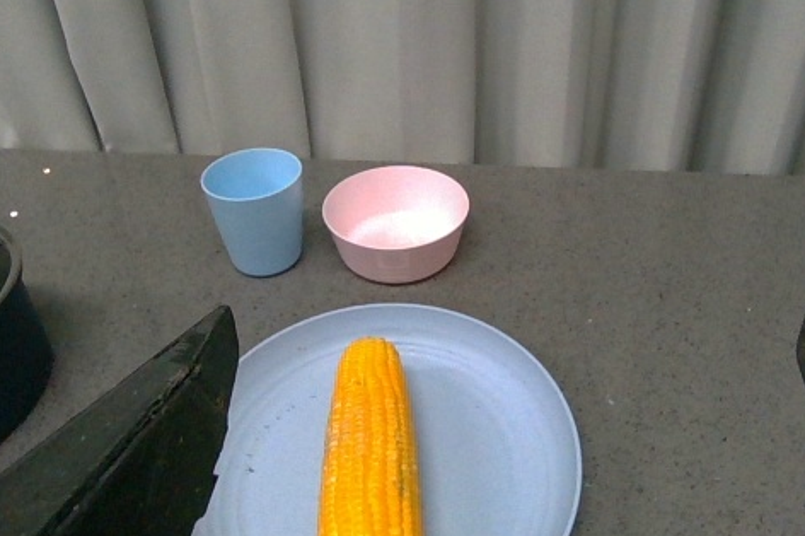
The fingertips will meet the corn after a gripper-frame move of 4.6 centimeters left, 23.0 centimeters down and 12.4 centimeters forward.
